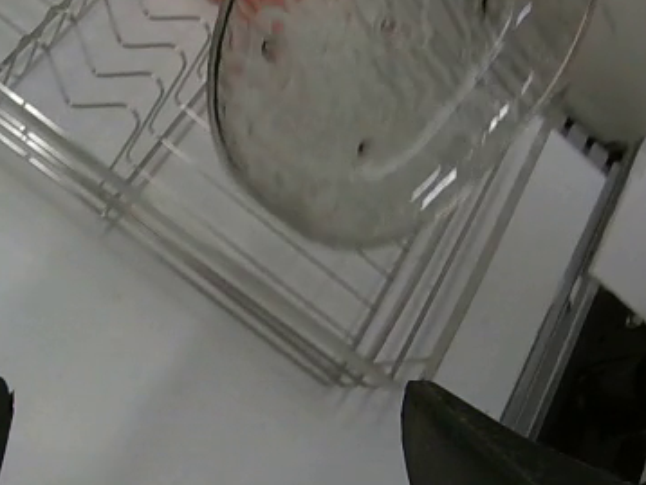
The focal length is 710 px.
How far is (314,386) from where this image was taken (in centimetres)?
50.6

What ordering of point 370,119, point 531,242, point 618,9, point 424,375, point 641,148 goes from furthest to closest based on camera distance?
point 641,148 > point 618,9 > point 531,242 > point 424,375 > point 370,119

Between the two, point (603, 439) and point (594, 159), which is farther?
point (594, 159)

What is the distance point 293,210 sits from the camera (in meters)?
0.25

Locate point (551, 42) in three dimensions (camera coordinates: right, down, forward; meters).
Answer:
(0.083, -0.073, 0.281)

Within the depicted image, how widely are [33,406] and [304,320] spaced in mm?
200

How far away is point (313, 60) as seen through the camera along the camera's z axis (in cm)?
24.6

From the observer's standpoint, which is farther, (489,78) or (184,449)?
(184,449)

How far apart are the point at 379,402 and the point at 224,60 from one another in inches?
14.35

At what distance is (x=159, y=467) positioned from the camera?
1.418 feet

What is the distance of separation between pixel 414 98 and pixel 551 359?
40.8cm

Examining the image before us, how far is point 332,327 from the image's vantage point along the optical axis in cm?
53.0

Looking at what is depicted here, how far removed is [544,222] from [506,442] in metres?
0.59

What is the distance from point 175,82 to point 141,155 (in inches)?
2.64

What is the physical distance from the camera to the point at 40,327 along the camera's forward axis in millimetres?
424

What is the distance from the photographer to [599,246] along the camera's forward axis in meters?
0.69

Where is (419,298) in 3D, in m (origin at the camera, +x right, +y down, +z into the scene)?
(0.075, 0.045, 0.577)

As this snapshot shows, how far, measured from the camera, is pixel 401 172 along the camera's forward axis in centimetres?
27.9

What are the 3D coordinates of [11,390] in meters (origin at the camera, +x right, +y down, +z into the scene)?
(-0.188, 0.089, 0.403)

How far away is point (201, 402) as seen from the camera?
46.0cm

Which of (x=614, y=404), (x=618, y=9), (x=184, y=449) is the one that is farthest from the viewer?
(x=618, y=9)

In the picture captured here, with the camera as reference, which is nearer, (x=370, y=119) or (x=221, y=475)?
(x=370, y=119)

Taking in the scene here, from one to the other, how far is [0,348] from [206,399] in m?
0.14
